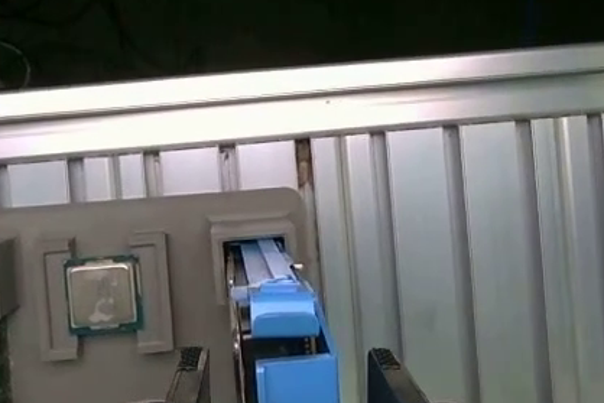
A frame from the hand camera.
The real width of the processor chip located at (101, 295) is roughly 35 mm.
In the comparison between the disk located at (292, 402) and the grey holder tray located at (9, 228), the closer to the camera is the disk.
